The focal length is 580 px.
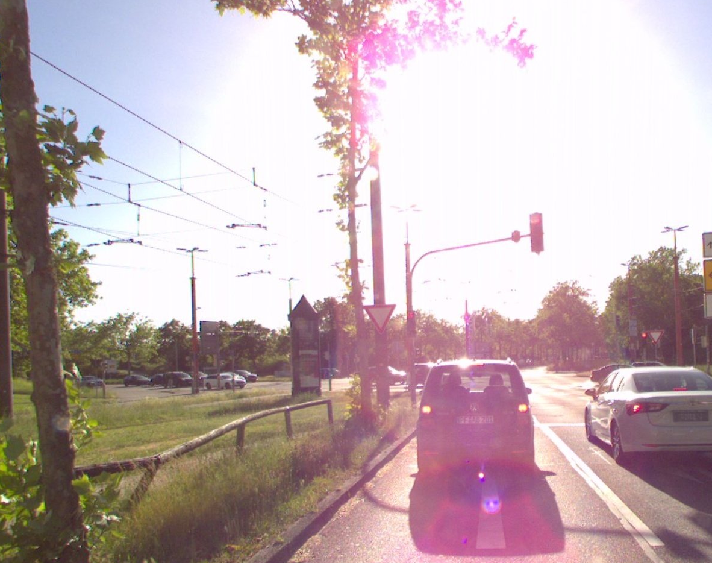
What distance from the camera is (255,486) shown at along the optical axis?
6.46 m

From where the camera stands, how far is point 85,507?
4.07 m

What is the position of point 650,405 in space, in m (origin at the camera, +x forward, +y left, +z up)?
(7.29, -4.04, -1.65)

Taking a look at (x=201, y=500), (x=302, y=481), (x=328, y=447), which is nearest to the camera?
(x=201, y=500)

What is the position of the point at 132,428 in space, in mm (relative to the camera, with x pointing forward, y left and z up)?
(17141, 5978, -4054)

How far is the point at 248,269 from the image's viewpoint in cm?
2269

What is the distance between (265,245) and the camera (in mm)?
23564

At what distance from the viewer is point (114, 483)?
434 cm

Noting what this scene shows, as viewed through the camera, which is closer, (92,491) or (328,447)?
(92,491)

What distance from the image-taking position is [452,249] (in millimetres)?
17954

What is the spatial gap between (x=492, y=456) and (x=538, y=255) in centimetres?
1012

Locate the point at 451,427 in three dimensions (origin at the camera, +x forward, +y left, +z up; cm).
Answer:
(789, -134, -201)

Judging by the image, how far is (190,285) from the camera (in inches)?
2180

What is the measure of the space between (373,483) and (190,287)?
49985mm

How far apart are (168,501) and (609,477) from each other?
5.26 meters

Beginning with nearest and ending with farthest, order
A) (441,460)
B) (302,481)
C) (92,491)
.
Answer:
(92,491), (302,481), (441,460)

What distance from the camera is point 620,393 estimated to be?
8.17 meters

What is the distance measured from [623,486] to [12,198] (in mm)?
6392

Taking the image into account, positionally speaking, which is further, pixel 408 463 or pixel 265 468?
pixel 408 463

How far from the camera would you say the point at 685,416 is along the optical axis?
23.9ft

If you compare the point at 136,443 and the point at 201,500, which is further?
the point at 136,443

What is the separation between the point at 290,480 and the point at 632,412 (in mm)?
4827

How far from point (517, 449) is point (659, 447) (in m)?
2.00
